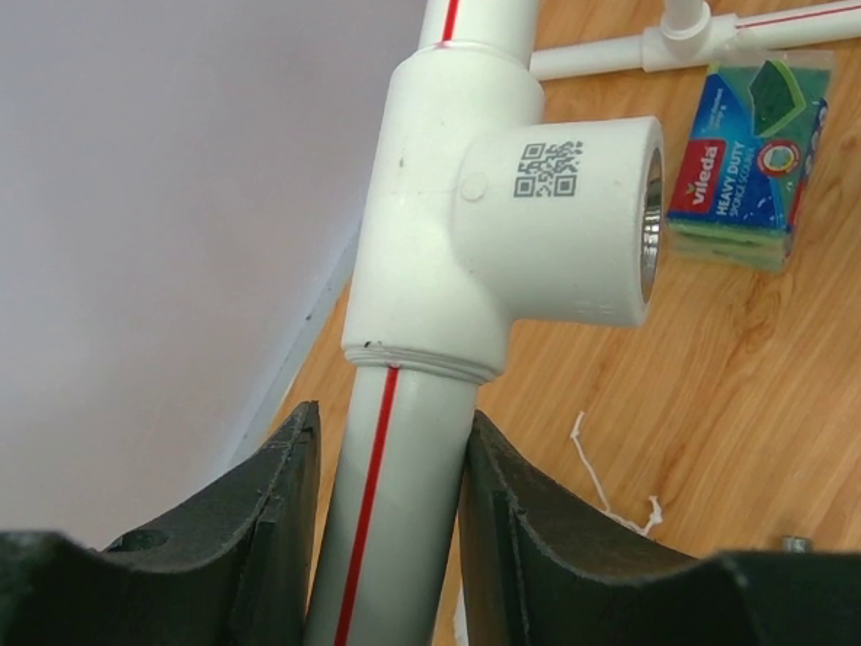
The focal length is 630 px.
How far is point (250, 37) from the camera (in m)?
0.47
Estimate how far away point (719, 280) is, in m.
0.46
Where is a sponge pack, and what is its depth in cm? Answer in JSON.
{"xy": [746, 162], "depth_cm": 40.5}
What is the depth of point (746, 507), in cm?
41.8
